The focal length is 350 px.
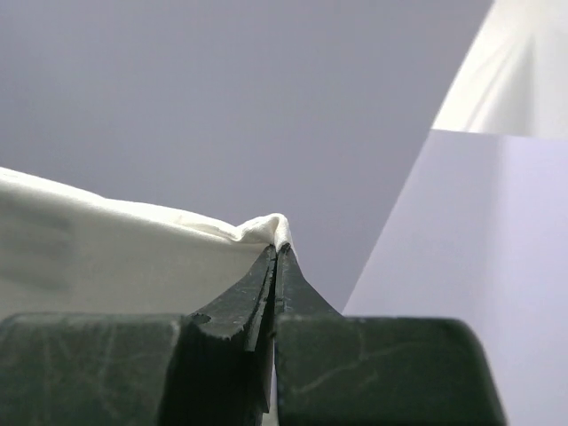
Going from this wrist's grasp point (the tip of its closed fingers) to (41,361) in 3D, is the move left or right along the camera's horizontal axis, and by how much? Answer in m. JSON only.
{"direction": "left", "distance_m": 0.017}

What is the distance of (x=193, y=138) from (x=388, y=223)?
51.5 cm

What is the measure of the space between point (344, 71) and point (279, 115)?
0.18 meters

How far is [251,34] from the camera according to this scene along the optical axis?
0.74 meters

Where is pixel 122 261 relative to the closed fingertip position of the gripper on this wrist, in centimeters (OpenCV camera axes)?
(-7.4, 0.5, 1.4)

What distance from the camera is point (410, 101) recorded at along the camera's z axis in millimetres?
817

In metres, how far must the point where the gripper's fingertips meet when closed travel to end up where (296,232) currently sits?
0.75

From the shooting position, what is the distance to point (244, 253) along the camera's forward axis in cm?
14.7

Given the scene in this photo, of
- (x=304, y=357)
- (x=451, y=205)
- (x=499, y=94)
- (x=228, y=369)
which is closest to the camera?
(x=304, y=357)

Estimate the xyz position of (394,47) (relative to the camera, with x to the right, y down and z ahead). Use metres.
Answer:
(0.232, -0.367, 0.776)

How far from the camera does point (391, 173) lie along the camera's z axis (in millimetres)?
868

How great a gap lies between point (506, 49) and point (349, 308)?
73.3 centimetres

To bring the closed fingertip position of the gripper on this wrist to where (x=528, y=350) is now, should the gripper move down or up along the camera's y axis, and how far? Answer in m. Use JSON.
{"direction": "down", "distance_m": 0.161}

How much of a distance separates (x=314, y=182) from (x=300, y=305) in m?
0.78

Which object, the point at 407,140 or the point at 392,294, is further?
the point at 407,140

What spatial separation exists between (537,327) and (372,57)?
61.2 centimetres

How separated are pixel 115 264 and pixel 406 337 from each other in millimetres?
163

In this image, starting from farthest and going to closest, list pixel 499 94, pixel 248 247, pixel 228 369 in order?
1. pixel 499 94
2. pixel 248 247
3. pixel 228 369

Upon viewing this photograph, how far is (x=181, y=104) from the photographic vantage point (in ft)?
2.53

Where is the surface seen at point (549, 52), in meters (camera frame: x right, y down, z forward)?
(0.532, -0.326, 0.709)

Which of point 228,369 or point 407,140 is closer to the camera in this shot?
point 228,369

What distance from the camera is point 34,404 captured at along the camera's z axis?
29mm

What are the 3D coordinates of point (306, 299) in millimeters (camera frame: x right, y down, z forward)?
(4, 22, 87)

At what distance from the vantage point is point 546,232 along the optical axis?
477 mm

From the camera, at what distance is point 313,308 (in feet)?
0.27

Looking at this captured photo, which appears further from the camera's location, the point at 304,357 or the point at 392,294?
the point at 392,294

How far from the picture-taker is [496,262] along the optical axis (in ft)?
1.73
